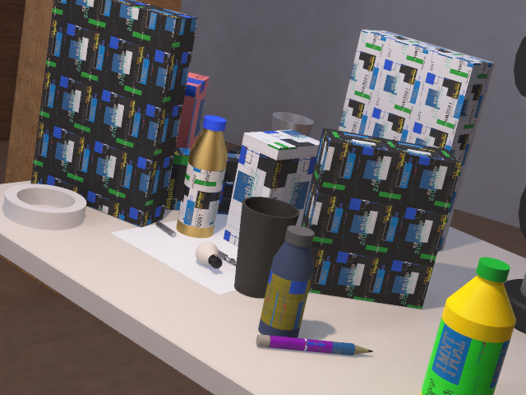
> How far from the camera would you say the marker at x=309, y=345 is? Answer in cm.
Close to 101 centimetres.
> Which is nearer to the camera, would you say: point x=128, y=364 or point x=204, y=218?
point x=204, y=218
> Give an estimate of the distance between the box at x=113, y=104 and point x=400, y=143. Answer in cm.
Looks like 38 centimetres.
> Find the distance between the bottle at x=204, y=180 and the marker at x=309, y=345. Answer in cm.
I get 32 centimetres.
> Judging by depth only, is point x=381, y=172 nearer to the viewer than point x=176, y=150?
yes
